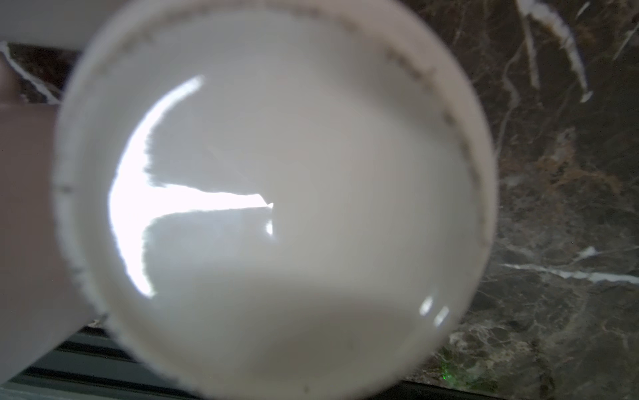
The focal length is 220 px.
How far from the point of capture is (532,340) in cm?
14.8

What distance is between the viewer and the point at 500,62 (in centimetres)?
9.9

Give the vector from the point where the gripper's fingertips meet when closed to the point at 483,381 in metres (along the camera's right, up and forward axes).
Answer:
(0.119, -0.073, 0.067)

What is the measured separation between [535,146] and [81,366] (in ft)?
1.02

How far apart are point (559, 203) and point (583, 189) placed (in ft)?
0.04

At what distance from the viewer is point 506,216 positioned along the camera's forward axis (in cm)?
12.1

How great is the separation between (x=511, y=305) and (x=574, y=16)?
0.14 meters

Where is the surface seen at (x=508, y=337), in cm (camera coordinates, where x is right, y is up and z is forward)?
(12.5, -8.7, 14.8)

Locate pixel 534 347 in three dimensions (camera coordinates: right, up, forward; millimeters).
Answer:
(145, -94, 150)

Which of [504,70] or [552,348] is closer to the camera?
[504,70]

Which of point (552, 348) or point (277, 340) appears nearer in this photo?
point (277, 340)

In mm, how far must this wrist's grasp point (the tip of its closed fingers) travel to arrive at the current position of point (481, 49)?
132

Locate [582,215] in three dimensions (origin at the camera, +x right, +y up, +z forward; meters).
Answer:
(0.142, -0.009, 0.121)

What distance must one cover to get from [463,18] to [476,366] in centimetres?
19.8

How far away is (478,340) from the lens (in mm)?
149

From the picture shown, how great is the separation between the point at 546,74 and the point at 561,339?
0.16 meters

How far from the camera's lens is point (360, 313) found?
3.22 inches

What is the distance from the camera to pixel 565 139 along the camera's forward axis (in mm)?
109

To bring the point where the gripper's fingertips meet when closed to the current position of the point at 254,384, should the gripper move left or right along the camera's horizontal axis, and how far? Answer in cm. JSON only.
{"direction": "left", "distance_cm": 1.7}

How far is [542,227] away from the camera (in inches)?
4.85

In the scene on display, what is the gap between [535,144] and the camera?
0.360ft

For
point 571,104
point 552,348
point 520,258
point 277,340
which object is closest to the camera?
point 277,340

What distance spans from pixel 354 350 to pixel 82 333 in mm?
195

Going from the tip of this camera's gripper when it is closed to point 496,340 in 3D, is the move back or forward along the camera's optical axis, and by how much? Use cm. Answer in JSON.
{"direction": "forward", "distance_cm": 5.4}

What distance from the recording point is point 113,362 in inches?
6.20

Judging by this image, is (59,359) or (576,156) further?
(59,359)

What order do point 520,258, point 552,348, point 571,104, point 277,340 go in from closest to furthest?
point 277,340 < point 571,104 < point 520,258 < point 552,348
